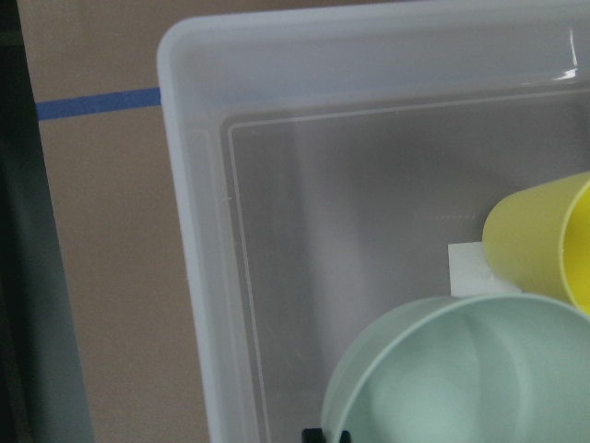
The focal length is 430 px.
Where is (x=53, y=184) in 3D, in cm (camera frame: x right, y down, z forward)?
(-13.7, -2.3, 24.3)

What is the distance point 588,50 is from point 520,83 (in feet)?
0.14

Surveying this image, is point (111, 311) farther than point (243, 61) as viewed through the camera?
Yes

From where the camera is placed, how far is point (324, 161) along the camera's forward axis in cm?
25.5

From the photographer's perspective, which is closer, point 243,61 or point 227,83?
point 243,61

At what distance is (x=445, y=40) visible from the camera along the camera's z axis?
0.600 ft

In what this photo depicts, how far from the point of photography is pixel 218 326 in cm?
16.9

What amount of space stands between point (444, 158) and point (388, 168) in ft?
0.12

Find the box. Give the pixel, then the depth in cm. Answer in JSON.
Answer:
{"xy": [198, 278], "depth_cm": 14.9}

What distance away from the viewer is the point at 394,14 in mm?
150

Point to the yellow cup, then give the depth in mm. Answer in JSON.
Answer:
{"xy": [544, 250], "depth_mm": 189}

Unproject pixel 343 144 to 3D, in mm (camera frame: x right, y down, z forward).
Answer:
(29, -47, 256)

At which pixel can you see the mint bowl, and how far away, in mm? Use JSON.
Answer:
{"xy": [461, 370], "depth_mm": 208}

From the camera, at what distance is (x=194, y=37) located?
5.84 inches

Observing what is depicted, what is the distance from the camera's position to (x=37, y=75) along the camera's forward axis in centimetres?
24.1

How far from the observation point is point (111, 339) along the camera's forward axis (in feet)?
0.81

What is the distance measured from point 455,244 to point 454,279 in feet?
0.07

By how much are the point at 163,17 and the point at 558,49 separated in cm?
21.3

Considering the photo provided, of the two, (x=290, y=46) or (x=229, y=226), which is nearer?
(x=290, y=46)

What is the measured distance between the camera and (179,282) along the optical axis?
0.25m
